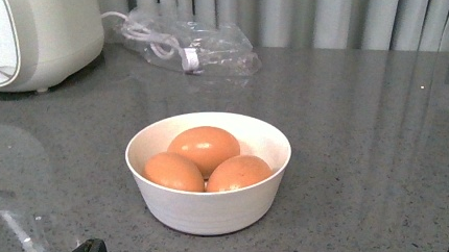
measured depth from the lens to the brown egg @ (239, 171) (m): 0.282
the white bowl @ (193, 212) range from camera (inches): 10.7
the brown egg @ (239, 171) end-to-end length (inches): 1.7
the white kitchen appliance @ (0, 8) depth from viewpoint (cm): 43.1
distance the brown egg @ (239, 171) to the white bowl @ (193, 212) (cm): 4.2
